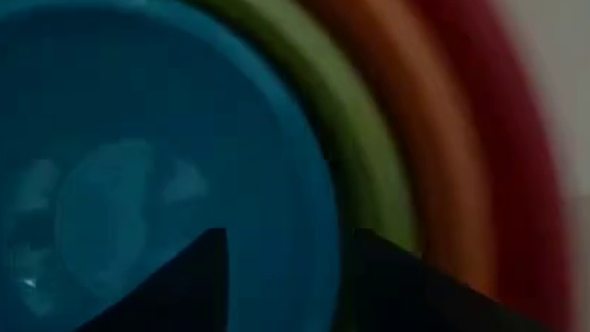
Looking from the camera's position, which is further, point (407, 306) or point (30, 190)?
point (30, 190)

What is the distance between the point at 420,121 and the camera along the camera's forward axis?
11.8cm

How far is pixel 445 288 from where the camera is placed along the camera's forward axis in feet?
0.255

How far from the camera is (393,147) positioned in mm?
125

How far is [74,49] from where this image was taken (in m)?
0.151

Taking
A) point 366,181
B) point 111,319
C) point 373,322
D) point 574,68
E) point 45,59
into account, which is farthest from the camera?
point 574,68

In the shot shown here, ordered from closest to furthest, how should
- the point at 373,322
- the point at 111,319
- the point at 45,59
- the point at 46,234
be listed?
1. the point at 111,319
2. the point at 373,322
3. the point at 45,59
4. the point at 46,234

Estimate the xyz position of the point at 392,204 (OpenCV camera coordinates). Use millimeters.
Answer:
(25, 10, 126)

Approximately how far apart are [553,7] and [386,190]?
142 mm

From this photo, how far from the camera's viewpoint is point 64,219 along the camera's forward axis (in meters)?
0.178

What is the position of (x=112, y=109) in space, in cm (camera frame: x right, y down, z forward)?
(-6.9, -2.1, 17.1)

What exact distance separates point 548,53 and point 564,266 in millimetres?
137

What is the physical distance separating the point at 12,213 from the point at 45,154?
2.6 centimetres

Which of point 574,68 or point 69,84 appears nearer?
point 69,84

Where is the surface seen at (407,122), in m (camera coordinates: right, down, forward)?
(0.028, -0.011, 0.120)

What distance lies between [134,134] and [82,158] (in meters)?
0.024

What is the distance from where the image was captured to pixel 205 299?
0.237 feet

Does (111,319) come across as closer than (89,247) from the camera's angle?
Yes

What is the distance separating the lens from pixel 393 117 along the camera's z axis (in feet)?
0.405

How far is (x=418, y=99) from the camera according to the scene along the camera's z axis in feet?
0.381

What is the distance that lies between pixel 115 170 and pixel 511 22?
0.178m

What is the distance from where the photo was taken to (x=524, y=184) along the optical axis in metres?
0.110

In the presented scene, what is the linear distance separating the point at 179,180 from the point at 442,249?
0.100 m
